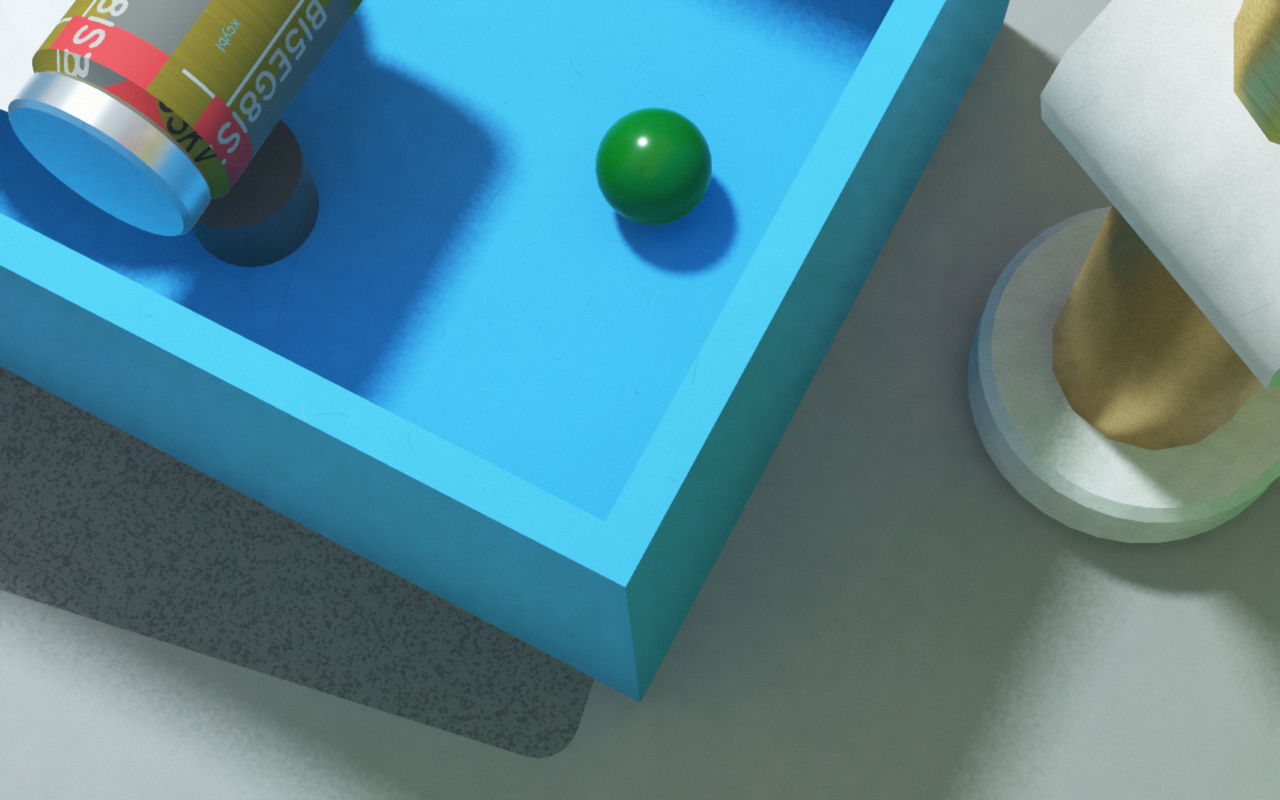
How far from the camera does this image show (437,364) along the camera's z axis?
0.72 meters

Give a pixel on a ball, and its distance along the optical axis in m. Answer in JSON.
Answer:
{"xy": [653, 166], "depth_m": 0.700}

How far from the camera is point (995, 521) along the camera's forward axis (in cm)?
70.0

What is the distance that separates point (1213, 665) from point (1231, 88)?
26.0cm

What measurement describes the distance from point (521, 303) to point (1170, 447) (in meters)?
0.24

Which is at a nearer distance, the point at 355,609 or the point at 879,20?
the point at 355,609

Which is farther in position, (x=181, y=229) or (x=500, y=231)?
(x=500, y=231)

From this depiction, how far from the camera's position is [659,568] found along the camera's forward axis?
0.57m

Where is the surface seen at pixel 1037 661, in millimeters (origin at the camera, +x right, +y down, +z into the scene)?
(138, 91, 683)

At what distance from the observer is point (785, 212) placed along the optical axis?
555 millimetres

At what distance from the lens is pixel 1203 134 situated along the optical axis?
495 mm

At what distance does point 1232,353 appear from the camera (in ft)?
1.91

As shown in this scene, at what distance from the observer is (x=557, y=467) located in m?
0.71

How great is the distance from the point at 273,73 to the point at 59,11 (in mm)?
131

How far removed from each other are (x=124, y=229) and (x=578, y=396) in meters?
0.18

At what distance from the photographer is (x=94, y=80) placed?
613 millimetres

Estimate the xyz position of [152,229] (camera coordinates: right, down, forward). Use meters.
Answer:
(-0.163, -0.057, 0.660)

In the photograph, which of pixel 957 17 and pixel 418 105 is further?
pixel 418 105
